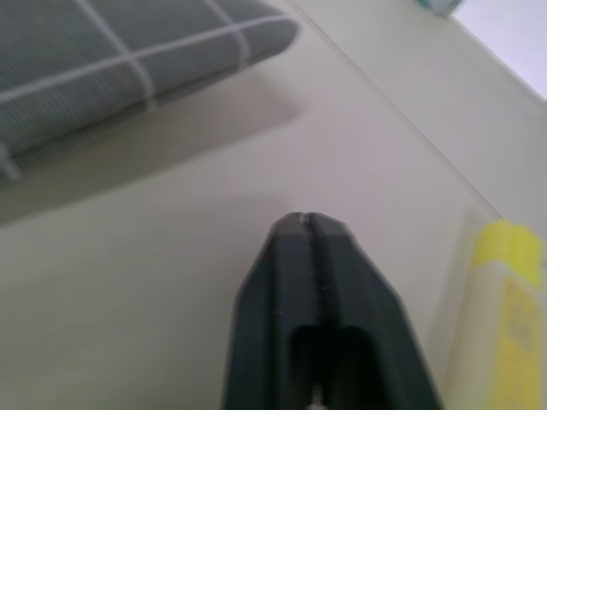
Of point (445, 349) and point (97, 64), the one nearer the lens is point (97, 64).
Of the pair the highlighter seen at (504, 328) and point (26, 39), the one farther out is the highlighter seen at (504, 328).
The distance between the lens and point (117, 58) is 0.10 metres.
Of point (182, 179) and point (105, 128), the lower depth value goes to point (105, 128).
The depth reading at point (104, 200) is 0.10 metres.
